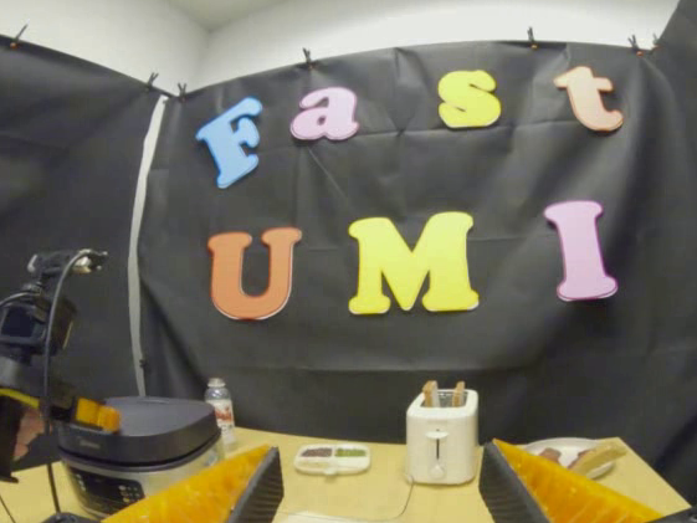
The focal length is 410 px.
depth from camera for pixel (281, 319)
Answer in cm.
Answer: 110.5 cm
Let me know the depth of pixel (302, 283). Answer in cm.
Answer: 111.5 cm
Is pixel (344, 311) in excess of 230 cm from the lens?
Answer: no
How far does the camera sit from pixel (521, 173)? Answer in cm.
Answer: 104.4 cm
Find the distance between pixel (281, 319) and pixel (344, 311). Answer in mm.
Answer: 185 mm
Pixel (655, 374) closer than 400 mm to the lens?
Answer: no
